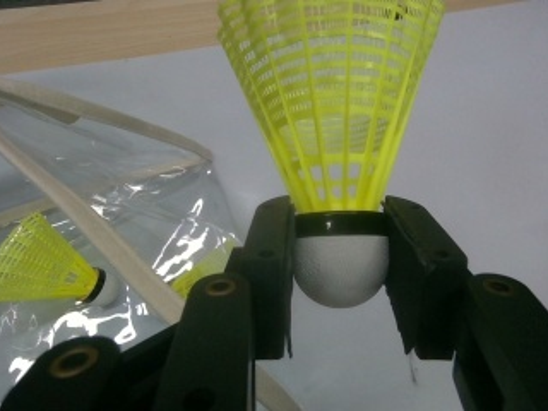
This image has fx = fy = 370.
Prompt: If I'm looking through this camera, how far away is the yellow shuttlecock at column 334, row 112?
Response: 9.0 centimetres

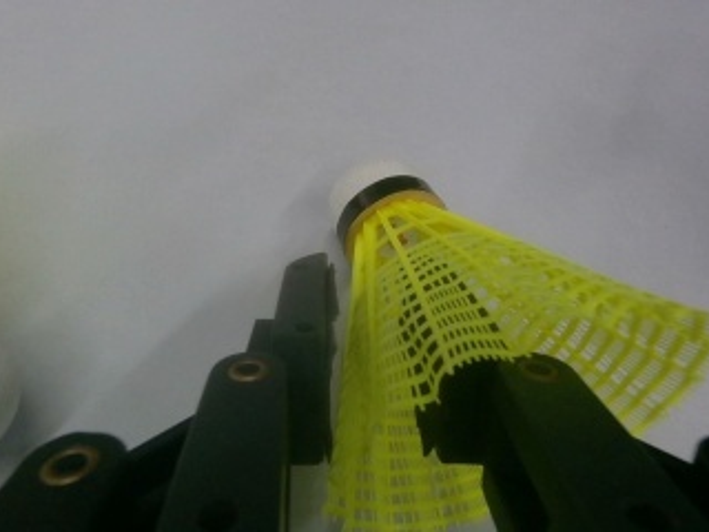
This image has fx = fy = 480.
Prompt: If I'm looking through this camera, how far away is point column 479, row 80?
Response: 19.0 centimetres

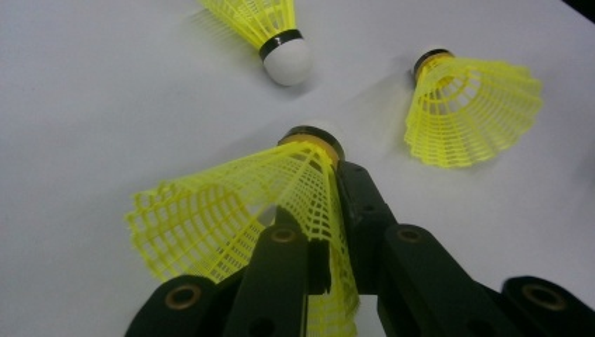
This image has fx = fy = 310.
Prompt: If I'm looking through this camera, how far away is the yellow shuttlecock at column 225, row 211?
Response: 11.1 centimetres

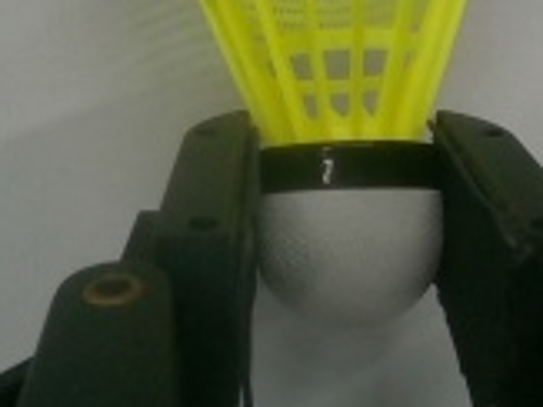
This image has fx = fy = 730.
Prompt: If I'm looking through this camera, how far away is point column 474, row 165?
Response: 8.5 centimetres

